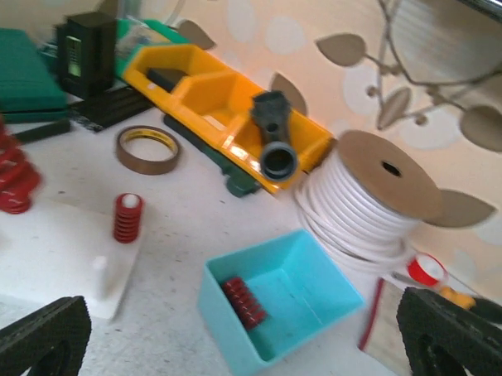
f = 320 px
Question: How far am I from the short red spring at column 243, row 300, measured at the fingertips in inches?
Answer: I estimate 9.9 inches.

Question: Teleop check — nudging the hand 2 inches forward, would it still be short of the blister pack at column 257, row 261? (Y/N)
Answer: I can't see the blister pack here.

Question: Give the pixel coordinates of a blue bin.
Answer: column 220, row 310

